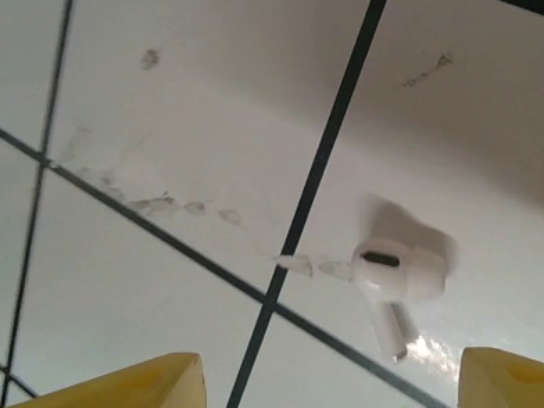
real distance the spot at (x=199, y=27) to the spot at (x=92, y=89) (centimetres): 5
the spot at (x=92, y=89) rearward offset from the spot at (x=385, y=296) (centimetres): 5
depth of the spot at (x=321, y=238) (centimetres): 15
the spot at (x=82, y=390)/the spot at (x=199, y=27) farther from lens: spot at (x=199, y=27)
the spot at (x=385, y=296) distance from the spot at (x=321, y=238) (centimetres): 3
